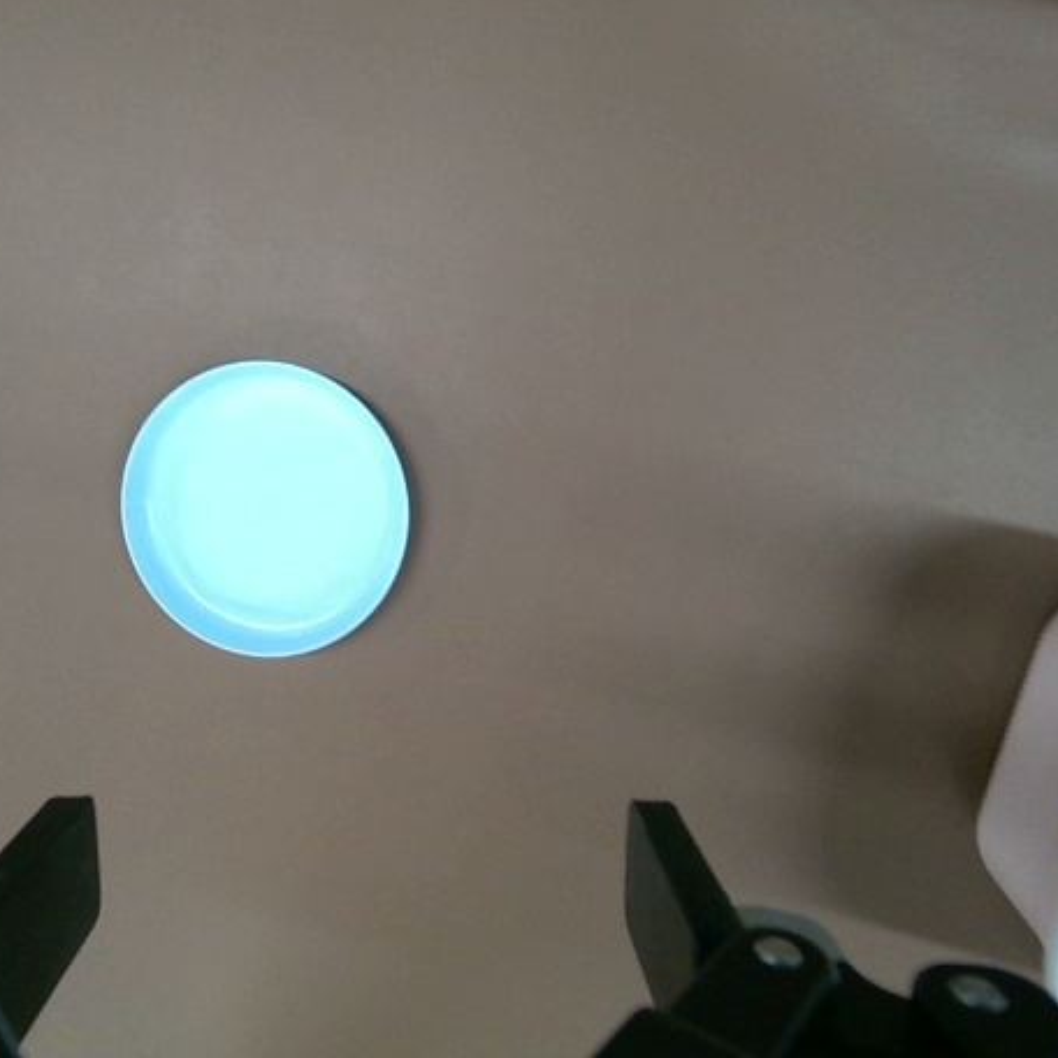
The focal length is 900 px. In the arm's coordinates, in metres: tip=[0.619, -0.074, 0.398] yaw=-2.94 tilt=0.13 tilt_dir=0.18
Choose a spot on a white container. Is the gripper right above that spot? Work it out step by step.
White container: at (1056, 801)
Going straight down, the gripper lands at: (488, 555)
Offset right in the image: about 0.286 m
Offset up in the image: about -0.110 m
Image right, in the arm's axes = (cos(yaw), sin(yaw)) = (cos(-2.94), sin(-2.94)) = (-0.980, -0.200)
Image up, in the arm's axes = (-sin(yaw), cos(yaw)) = (0.200, -0.980)
Move = offset right * image right + offset up * image up = 0.286 * (-0.980, -0.200) + (-0.110) * (0.200, -0.980) = (-0.302, 0.051) m
Goal = tip + move = (0.619, -0.074) + (-0.302, 0.051) = (0.317, -0.023) m
Distance to move = sqrt((-0.302)^2 + 0.051^2) = 0.306 m
Lined up (within 0.02 m)? 0.306 >= 0.02, so no
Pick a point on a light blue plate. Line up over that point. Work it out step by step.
Light blue plate: at (263, 479)
Going straight down, the gripper lands at: (488, 555)
Offset right in the image: about -0.142 m
Offset up in the image: about 0.049 m
Image right, in the arm's axes = (cos(yaw), sin(yaw)) = (cos(-2.94), sin(-2.94)) = (-0.980, -0.200)
Image up, in the arm's axes = (-sin(yaw), cos(yaw)) = (0.200, -0.980)
Move = offset right * image right + offset up * image up = -0.142 * (-0.980, -0.200) + 0.049 * (0.200, -0.980) = (0.149, -0.020) m
Goal = tip + move = (0.619, -0.074) + (0.149, -0.020) = (0.768, -0.094) m
Distance to move = sqrt(0.149^2 + (-0.020)^2) = 0.150 m
Lined up to begin with (within 0.02 m)? 0.150 >= 0.02, so no
